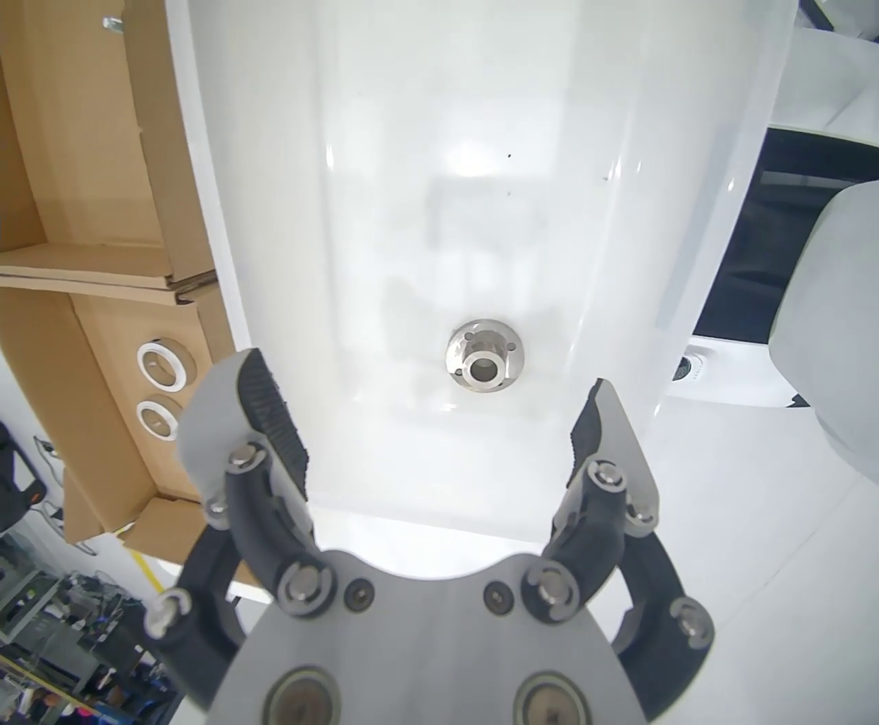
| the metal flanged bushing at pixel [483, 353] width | 5.5 centimetres |
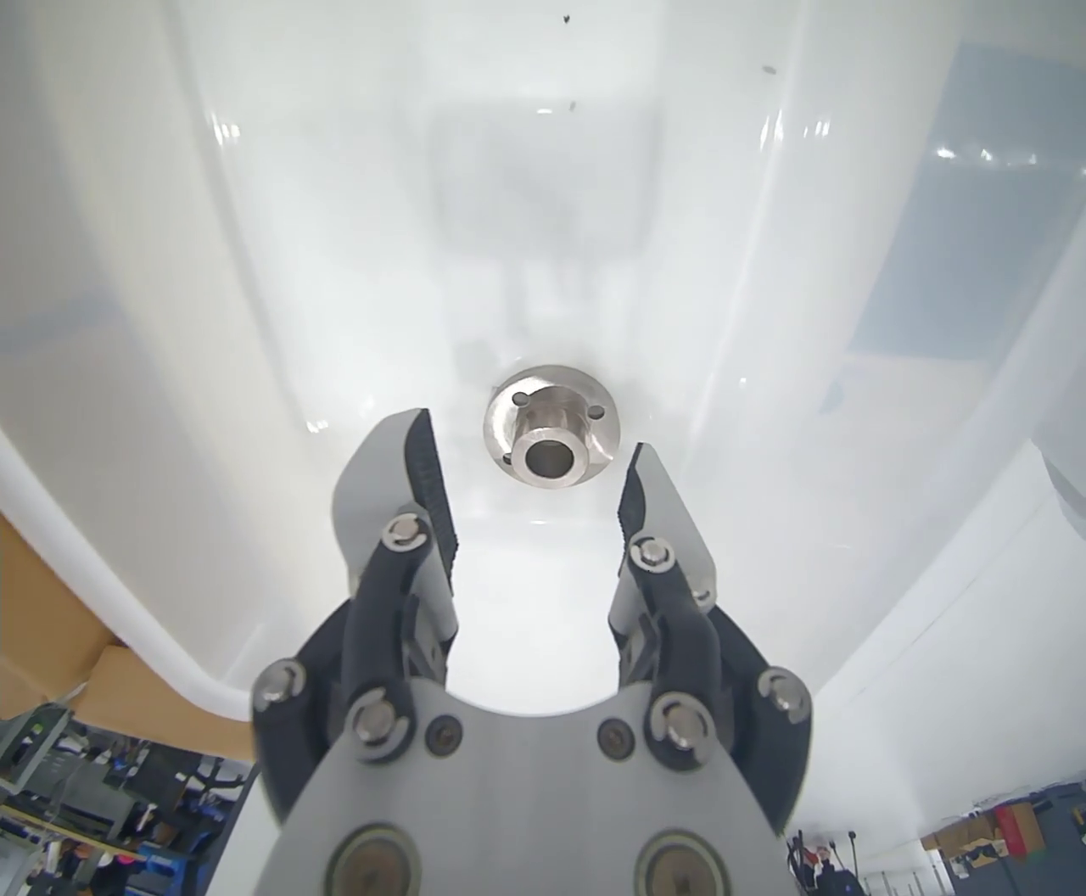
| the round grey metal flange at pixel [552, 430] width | 5.5 centimetres |
